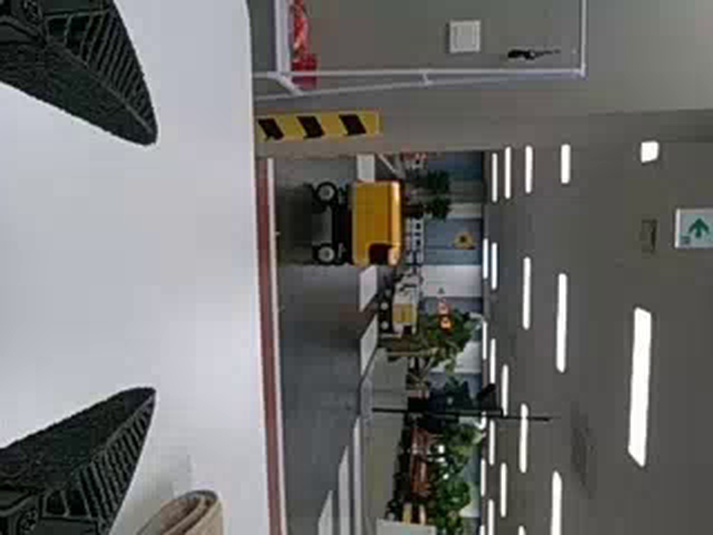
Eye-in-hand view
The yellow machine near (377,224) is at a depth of 414 cm.
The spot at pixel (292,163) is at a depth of 361 cm.
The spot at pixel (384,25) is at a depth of 207 cm.
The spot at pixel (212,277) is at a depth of 51 cm.
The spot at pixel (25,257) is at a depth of 27 cm.
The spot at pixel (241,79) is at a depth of 59 cm.
